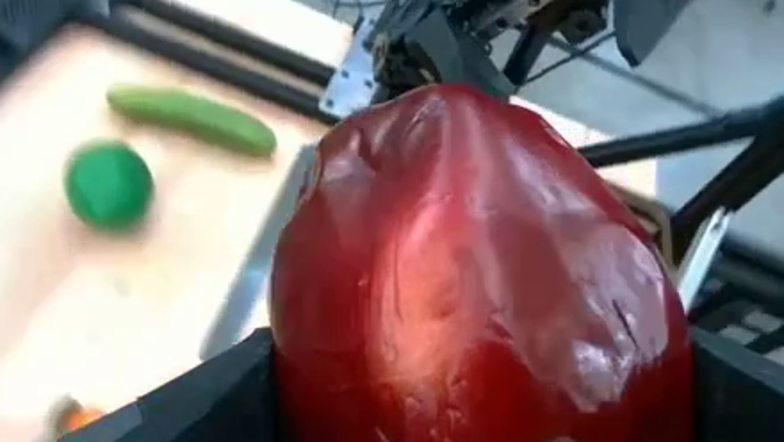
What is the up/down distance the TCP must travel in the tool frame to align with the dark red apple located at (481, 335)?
0.019 m up
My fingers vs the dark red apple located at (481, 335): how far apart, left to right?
0.003 m left
